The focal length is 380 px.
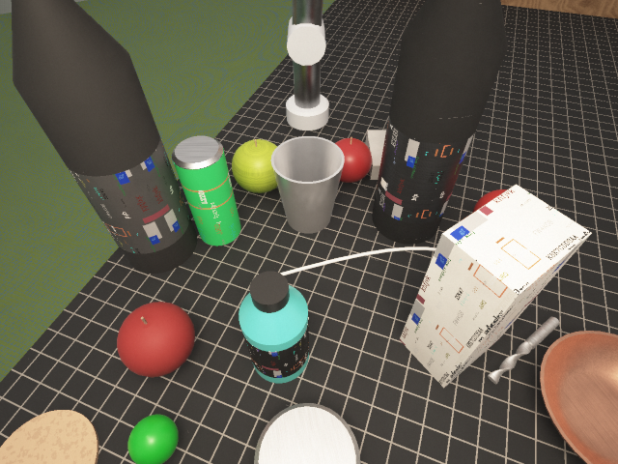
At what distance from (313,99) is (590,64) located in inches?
23.44

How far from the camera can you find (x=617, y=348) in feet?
1.203

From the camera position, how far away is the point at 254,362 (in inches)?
14.00

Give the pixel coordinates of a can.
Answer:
[208, 188]

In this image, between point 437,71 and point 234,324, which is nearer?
point 437,71

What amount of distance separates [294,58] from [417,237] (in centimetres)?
30.5

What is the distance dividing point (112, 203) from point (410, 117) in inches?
11.55

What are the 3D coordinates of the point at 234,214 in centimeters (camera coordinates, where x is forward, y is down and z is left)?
(45.9, -2.1, 9.0)

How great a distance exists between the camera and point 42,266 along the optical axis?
1.235 meters

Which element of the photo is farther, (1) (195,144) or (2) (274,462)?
(1) (195,144)

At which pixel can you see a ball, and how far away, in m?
[153,440], 0.308 m

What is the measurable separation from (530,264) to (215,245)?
0.346 m

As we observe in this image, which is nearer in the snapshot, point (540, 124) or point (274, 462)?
point (274, 462)

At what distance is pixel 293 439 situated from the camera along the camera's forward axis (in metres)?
0.311

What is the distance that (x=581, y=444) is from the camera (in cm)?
33.1

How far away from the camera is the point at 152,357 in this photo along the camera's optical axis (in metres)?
0.337

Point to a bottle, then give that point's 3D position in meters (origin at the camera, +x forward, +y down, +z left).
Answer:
(275, 328), at (0.300, 0.075, 0.026)

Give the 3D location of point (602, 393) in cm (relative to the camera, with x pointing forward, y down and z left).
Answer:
(36.0, 15.3, -27.6)

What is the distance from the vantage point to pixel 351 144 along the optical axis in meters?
0.518

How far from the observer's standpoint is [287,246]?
481 mm
